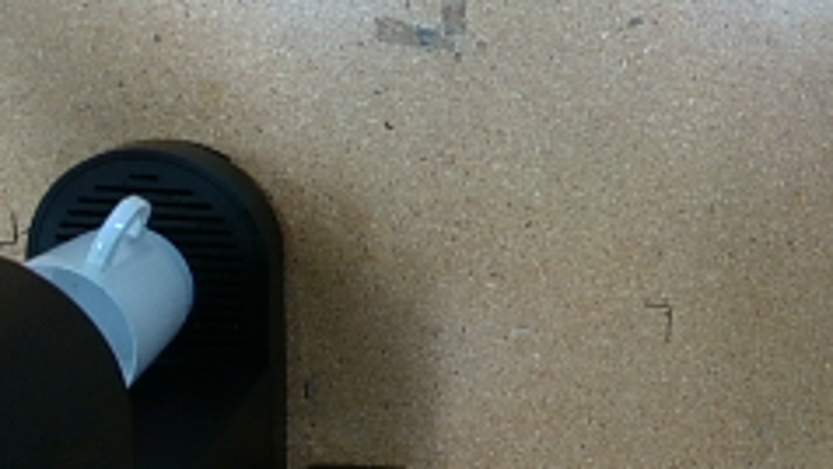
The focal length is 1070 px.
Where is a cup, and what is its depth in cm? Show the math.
Location: (120, 271)
Edge pixels: (89, 236), (174, 337)
Span in the image = √((174 - 89)² + (337 - 236)²) = 132 px
Real span ≈ 6.1 cm
Depth = focal length × real span / span in the image = 1070 × 6.1 / 132 = 49.4 cm
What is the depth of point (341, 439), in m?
0.577
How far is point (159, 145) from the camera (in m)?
0.525
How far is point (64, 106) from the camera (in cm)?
53.9
